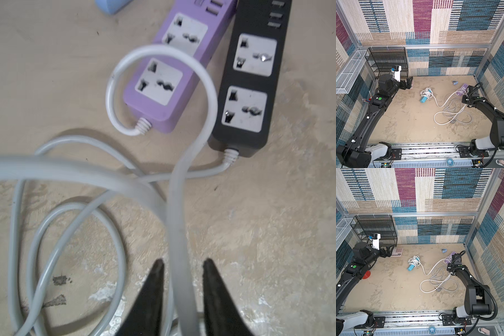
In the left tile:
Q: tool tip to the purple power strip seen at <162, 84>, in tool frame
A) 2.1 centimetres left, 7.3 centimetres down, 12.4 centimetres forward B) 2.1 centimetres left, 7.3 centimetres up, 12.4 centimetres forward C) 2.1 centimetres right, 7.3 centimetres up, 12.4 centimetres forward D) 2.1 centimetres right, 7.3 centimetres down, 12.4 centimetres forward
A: B
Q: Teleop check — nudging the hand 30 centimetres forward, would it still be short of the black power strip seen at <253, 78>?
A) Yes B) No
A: B
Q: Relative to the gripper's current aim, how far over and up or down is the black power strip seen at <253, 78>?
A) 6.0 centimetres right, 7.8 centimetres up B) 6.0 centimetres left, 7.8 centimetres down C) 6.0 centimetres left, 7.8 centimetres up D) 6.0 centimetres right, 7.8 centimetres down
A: A
